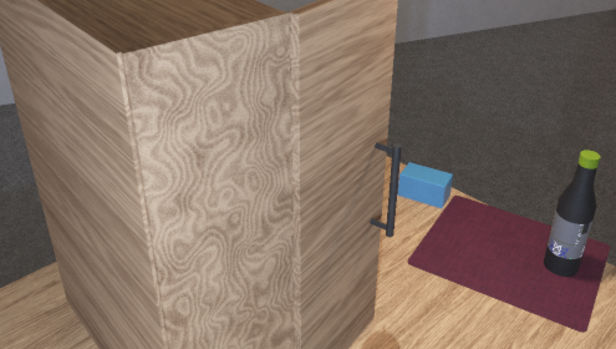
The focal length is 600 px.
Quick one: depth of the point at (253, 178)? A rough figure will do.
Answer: 607 millimeters.
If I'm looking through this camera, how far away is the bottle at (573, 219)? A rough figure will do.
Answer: 983 millimeters.
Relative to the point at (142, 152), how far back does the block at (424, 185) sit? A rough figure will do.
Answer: 698 millimeters.
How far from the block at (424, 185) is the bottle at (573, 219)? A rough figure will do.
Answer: 306 millimeters.
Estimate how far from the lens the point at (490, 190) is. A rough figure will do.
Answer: 2414 millimeters.
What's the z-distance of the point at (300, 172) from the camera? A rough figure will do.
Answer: 637 millimeters.
